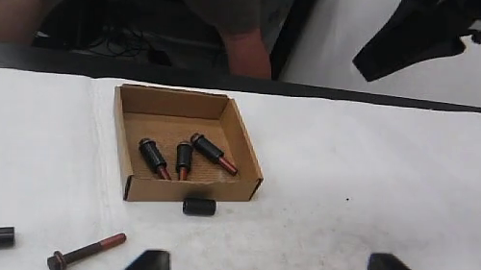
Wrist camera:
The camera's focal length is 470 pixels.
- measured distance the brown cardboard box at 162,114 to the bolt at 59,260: 0.257 m
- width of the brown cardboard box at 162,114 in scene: 0.159 m
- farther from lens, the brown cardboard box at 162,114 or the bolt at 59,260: the brown cardboard box
